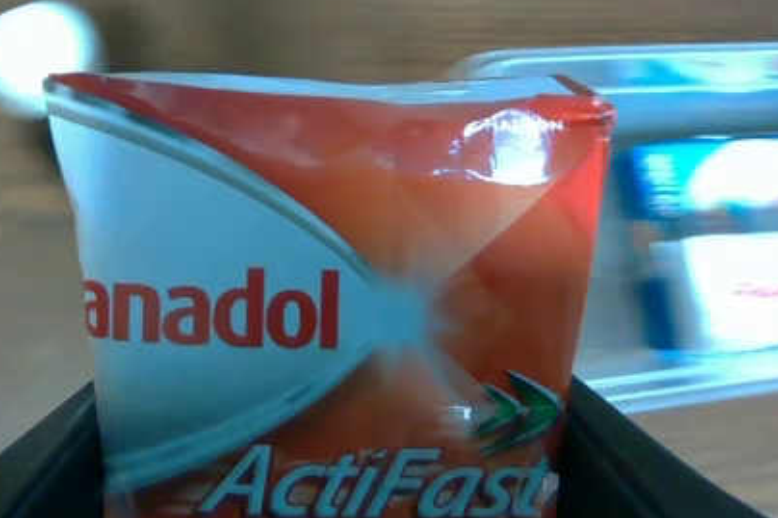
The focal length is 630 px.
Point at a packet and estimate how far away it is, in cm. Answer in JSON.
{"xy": [337, 232], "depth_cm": 6.6}
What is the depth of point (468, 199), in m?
0.066
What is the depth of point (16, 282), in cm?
27.5
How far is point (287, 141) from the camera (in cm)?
6.6
